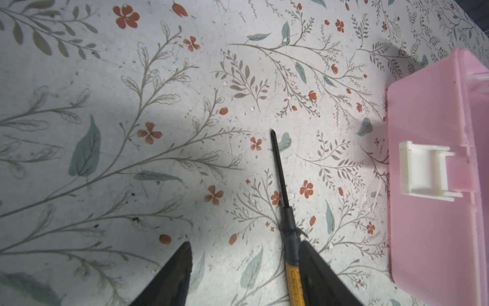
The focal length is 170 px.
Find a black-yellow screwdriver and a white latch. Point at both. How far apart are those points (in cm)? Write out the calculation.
Black-yellow screwdriver: at (289, 231), depth ≈ 14.6 cm
White latch: at (423, 158), depth ≈ 16.8 cm
Gap across the image ≈ 14.9 cm
Depth gap = 16.8 - 14.6 = 2.2 cm
Total distance = √(gap across the image² + depth gap²) = √(14.9² + 2.2²) = 15.1 cm
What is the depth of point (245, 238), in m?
0.140
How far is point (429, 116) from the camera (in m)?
0.192
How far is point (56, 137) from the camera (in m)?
0.101
